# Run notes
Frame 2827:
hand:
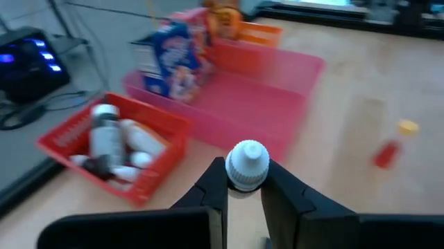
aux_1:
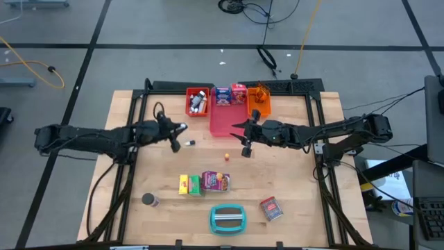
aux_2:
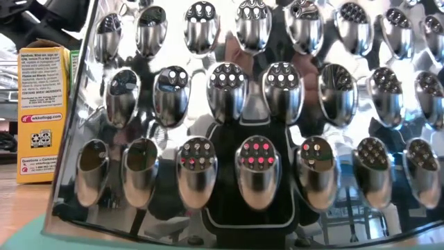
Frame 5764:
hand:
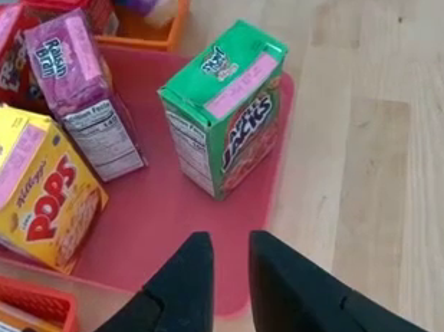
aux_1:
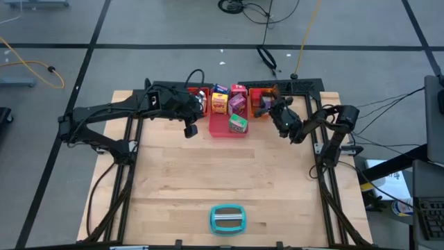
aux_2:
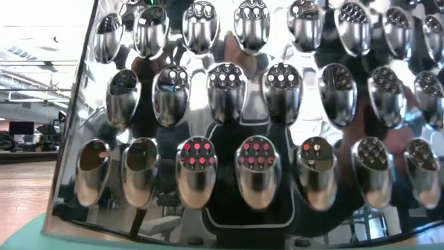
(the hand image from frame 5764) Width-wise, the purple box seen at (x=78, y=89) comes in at 1.5 inches.
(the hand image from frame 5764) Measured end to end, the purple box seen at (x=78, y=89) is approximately 5.1 inches.
